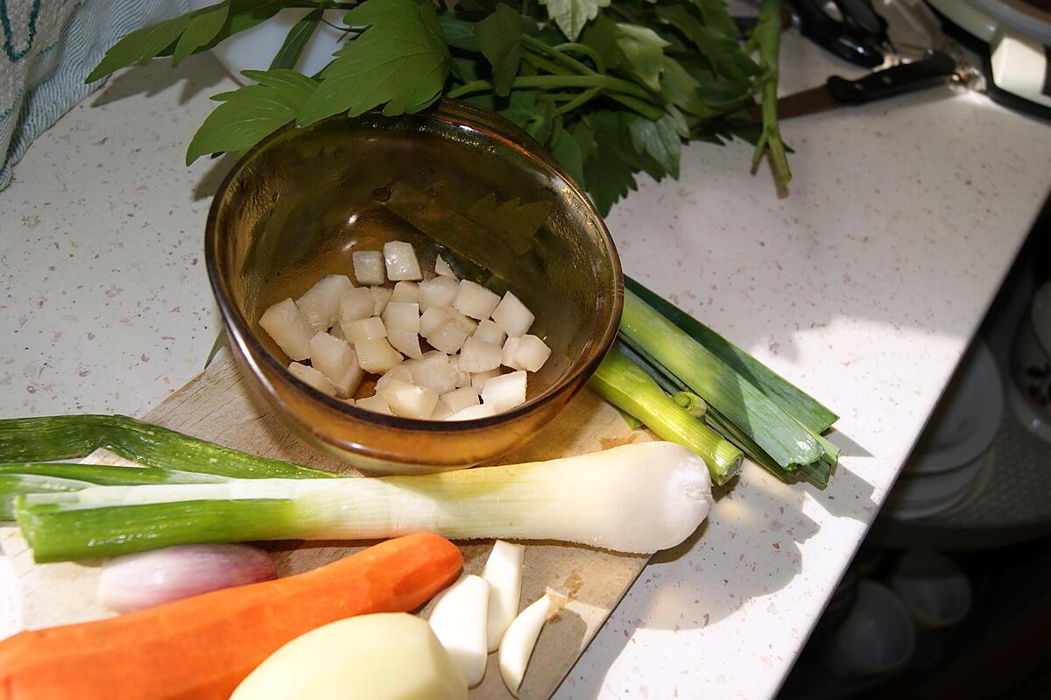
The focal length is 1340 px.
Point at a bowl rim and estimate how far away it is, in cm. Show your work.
Pixel: (399, 422)
Edge pixels: (220, 312), (614, 246)
Size in pixels = √((614 - 220)² + (312 - 246)²) = 399 px
Real size ≈ 12.9 cm
Depth = focal length · real size / size in pixels = 1340 · 12.9 / 399 = 43.3 cm
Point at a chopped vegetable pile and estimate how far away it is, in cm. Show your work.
Pixel: (414, 331)
Edge pixels: (263, 314), (546, 361)
Size in pixels = √((546 - 263)² + (361 - 314)²) = 287 px
Real size ≈ 10.2 cm
Depth = focal length · real size / size in pixels = 1340 · 10.2 / 287 = 47.6 cm
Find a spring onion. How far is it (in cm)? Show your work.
Pixel: (393, 505)
Edge pixels: (20, 521), (708, 490)
Size in pixels = √((708 - 20)² + (521 - 490)²) = 689 px
Real size ≈ 22.7 cm
Depth = focal length · real size / size in pixels = 1340 · 22.7 / 689 = 44.1 cm
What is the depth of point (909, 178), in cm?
63.4
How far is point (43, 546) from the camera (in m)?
0.40
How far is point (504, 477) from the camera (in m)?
0.45
